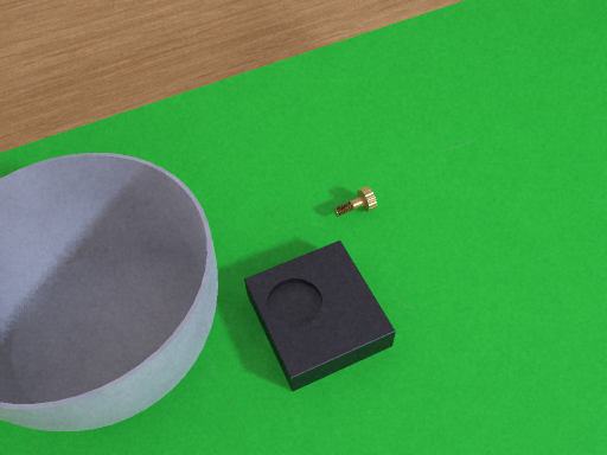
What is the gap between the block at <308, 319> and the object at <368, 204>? ~1.3 in.
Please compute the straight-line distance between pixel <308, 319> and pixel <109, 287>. ~6.0 in.
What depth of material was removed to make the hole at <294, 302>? ~0.2 in.
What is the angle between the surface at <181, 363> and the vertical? ~7°.
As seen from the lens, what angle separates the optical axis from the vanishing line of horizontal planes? ~54°.
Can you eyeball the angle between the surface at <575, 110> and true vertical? ~90°.
